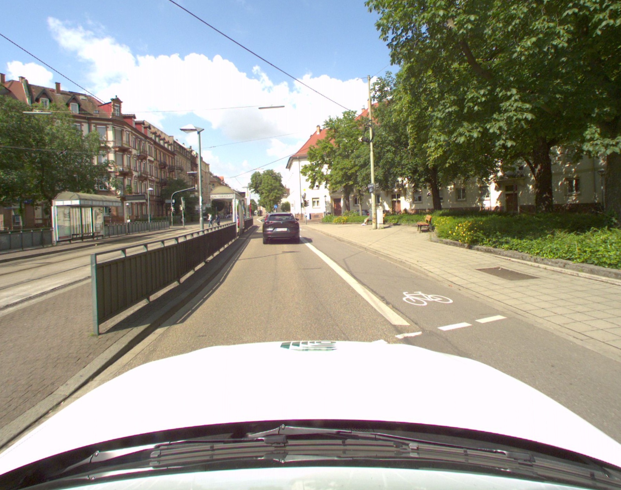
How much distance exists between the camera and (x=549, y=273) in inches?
291

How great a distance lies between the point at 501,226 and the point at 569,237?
3.74 m

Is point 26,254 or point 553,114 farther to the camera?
point 26,254

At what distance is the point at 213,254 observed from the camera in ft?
36.7

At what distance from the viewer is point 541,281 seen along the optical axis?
6.83 m

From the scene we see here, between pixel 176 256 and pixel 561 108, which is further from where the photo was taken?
pixel 561 108

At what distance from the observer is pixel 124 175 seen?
165ft

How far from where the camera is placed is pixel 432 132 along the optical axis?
8.58 m

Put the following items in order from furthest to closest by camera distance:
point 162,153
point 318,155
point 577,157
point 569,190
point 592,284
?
point 162,153 → point 318,155 → point 569,190 → point 577,157 → point 592,284

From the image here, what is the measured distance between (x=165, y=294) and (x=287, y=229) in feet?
32.4

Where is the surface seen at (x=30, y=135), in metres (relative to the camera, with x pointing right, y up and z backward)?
(-24.36, 9.39, -28.35)

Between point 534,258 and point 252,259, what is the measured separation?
7.70 metres

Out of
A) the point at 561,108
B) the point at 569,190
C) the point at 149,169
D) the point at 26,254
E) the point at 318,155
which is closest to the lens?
the point at 561,108

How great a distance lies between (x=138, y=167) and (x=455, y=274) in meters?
60.7

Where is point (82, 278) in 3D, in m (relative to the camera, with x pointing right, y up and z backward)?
(-5.69, -0.81, -8.50)

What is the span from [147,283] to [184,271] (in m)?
1.93

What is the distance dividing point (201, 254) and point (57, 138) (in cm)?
2904

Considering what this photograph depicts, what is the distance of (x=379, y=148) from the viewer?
27.4 metres

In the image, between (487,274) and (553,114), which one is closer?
(487,274)

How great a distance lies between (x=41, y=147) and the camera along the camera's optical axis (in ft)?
96.0

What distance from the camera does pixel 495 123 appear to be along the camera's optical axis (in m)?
7.87

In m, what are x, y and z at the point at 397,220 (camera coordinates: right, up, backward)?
(6.39, 1.85, -25.31)

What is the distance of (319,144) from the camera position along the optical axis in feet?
146
